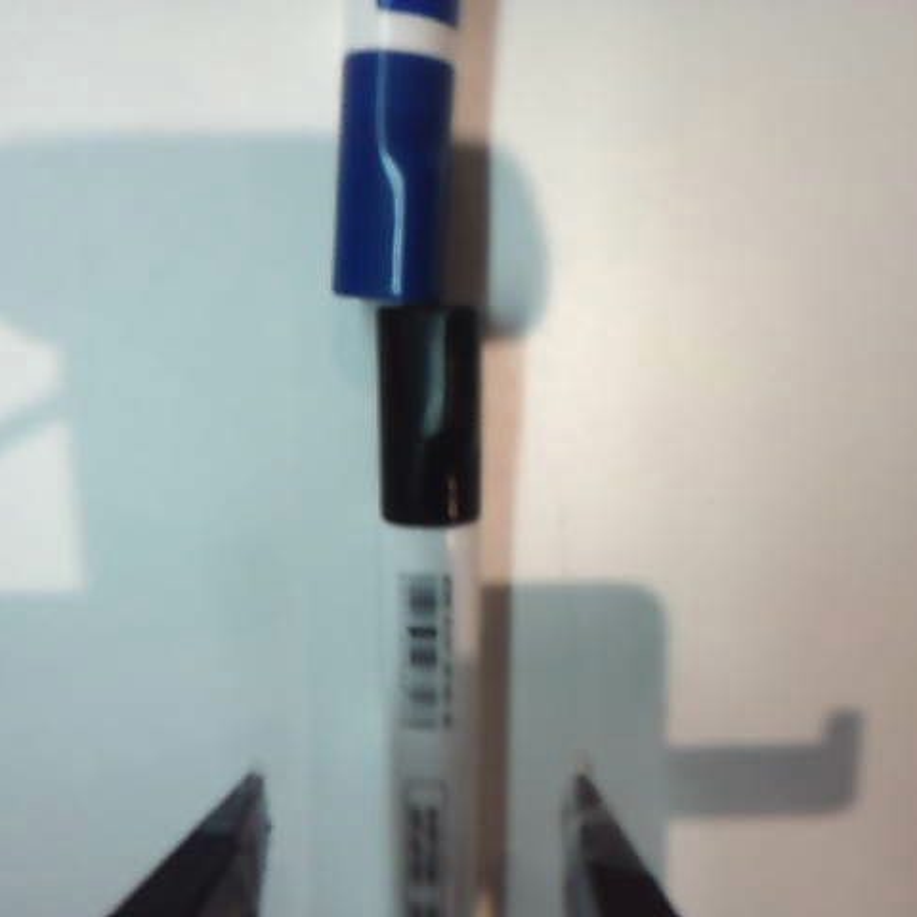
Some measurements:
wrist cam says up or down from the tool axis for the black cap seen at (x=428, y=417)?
up
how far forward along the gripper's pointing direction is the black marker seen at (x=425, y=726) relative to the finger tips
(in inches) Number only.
1.1
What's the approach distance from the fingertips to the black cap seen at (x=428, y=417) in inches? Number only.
1.7
